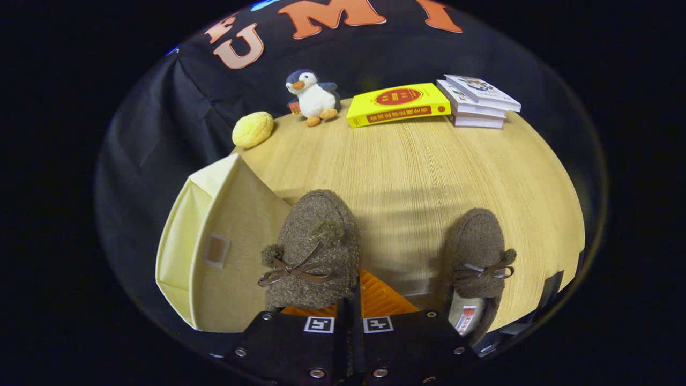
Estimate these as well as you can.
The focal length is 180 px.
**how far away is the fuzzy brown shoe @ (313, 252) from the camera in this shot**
11.2 cm or so.

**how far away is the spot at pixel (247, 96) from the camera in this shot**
68.5 cm or so.

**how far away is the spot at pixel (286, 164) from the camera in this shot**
42.5 cm or so.

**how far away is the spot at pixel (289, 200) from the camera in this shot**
34.7 cm or so.

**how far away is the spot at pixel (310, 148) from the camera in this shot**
43.1 cm or so.

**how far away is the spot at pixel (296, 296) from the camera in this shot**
8.8 cm or so.

